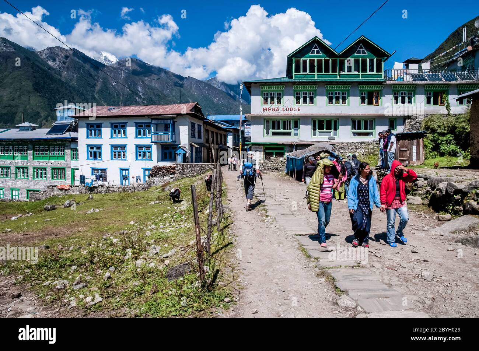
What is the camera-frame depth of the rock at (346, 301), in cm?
440.2
